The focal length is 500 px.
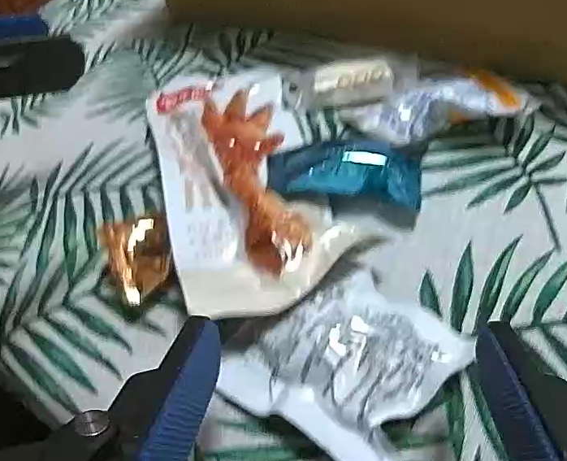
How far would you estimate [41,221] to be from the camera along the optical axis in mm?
232

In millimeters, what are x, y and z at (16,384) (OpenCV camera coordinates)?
(-111, 64, 179)

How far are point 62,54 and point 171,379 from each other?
10.9cm

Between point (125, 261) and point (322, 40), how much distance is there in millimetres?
183

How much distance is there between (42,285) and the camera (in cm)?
20.4

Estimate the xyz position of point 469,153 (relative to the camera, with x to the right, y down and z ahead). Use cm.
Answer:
(8.2, -3.4, 20.8)

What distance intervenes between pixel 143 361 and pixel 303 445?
2.60 inches

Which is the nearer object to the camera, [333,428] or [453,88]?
[333,428]

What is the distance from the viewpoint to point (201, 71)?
289 millimetres

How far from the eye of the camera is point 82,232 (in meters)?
0.22

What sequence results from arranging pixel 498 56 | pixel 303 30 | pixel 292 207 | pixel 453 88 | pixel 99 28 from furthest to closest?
pixel 99 28 → pixel 303 30 → pixel 498 56 → pixel 453 88 → pixel 292 207

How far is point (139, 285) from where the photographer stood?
0.18m

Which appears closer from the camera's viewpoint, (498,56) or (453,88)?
(453,88)

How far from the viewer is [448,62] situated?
0.25 meters

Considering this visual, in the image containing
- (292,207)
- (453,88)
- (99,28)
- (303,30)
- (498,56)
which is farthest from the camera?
(99,28)

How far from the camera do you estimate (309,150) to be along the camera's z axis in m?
0.20

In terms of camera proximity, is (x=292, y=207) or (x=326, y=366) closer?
(x=326, y=366)

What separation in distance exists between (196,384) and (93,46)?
1.049ft

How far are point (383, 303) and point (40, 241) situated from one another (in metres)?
0.17

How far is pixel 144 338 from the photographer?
0.18m

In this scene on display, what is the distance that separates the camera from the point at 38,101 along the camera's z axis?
0.31 m

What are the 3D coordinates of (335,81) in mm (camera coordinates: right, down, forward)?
(24, -72, 235)

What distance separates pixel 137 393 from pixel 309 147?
132mm
